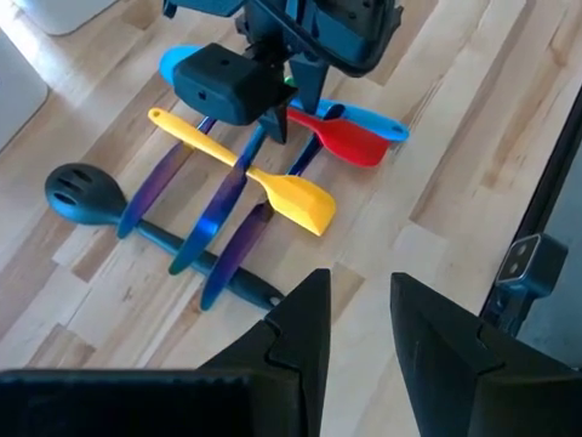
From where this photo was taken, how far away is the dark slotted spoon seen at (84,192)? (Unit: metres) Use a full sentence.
The photo places the dark slotted spoon seen at (84,192) at a depth of 0.381 m.
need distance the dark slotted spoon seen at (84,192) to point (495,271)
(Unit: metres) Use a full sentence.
The straight-line distance between the dark slotted spoon seen at (84,192) and point (495,271) is 0.389 m.
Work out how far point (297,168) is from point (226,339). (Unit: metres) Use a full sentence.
Measured in 3D, the distance from point (297,168) to point (226,339) is 0.167 m.
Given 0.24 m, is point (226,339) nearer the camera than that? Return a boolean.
false
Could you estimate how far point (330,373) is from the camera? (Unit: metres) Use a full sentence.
The estimated depth of point (330,373) from the camera is 0.330 m.
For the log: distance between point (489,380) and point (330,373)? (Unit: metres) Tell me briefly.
Straight-line distance, point (489,380) to point (330,373): 0.298 m.
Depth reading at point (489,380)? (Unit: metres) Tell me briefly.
From the lens, point (489,380) is about 0.052 m away.
